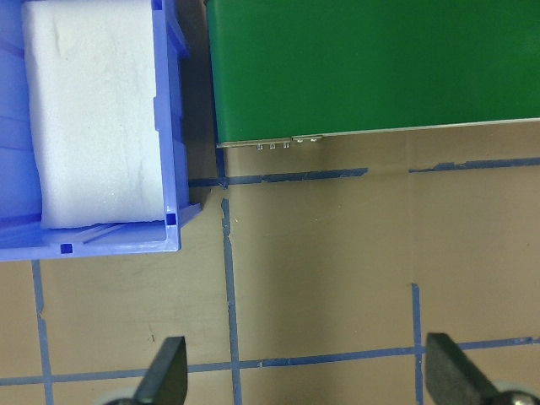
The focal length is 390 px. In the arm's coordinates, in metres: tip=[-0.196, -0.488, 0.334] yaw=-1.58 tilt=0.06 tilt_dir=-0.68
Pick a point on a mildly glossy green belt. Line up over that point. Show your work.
Mildly glossy green belt: at (305, 67)
Spot straight below the gripper: (272, 233)
Error right in the image ≈ 0.033 m
Error up in the image ≈ 0.187 m
Image right, in the arm's axes = (cos(yaw), sin(yaw)) = (cos(-1.58), sin(-1.58)) = (-0.009, -1.000)
Image up, in the arm's axes = (-sin(yaw), cos(yaw)) = (1.000, -0.009)
Move = error right × image right + error up × image up = 0.033 × (-0.009, -1.000) + 0.187 × (1.000, -0.009) = (0.187, -0.035) m
New position = tip + move = (-0.196, -0.488) + (0.187, -0.035) = (-0.009, -0.523) m
Distance to move = √(0.187² + (-0.035)²) = 0.190 m
Lined up before the move (within 0.02 m)? 0.190 ≥ 0.02, so no
